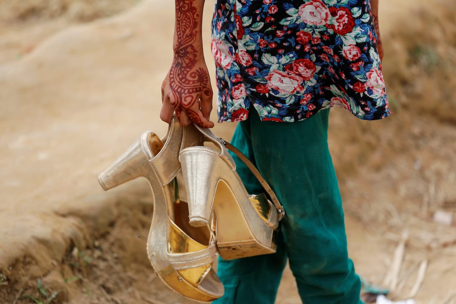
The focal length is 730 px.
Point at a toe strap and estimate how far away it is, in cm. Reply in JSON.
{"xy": [192, 258], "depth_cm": 111.1}
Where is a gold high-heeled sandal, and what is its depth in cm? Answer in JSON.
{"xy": [229, 200], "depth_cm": 114.1}
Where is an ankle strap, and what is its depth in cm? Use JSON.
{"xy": [257, 176], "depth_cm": 117.2}
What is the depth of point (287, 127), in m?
1.10
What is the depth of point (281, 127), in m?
1.10
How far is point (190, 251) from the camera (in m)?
1.12
